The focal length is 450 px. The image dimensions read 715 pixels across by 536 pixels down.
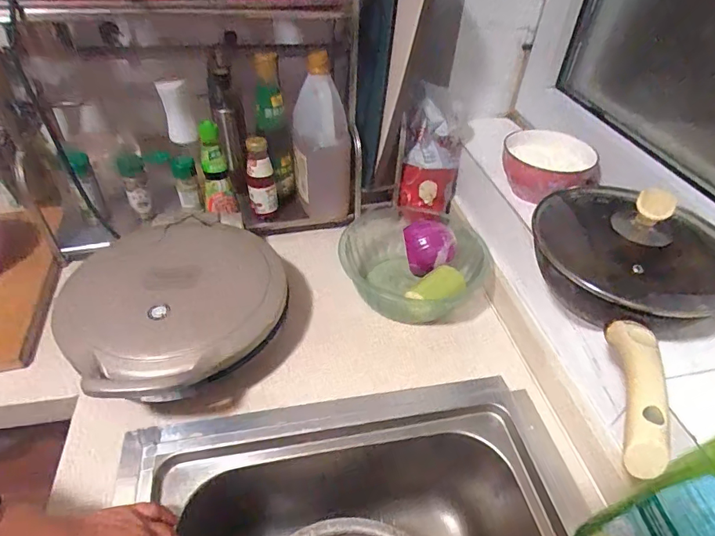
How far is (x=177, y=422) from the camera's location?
1.737ft

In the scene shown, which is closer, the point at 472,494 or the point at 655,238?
the point at 655,238

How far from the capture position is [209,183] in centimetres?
70.8

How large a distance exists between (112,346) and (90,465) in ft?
0.46

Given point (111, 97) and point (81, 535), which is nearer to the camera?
point (81, 535)

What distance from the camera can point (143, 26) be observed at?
2.175 feet

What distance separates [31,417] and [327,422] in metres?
0.37

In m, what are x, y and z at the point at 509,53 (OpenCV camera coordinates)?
(0.263, -0.371, 0.780)

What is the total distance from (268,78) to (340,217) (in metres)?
0.26

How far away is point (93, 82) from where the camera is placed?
2.904ft

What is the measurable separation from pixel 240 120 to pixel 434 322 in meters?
0.43

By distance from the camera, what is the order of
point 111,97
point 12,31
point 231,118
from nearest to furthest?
point 12,31 < point 231,118 < point 111,97

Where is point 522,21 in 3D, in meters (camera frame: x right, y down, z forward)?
(0.275, -0.413, 0.756)

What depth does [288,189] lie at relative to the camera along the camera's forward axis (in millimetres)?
762

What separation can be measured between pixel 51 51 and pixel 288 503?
69.0 cm

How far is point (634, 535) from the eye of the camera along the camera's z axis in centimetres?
36.6

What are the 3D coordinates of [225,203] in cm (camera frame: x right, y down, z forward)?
(-21.5, -10.4, 73.6)

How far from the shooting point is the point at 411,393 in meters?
0.57

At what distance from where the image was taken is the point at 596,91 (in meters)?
0.80

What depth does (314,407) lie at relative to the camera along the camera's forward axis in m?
0.55

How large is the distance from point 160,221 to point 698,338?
0.70 m

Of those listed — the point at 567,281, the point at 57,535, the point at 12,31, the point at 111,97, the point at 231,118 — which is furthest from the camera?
the point at 111,97

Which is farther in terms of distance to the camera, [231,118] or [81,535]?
[231,118]
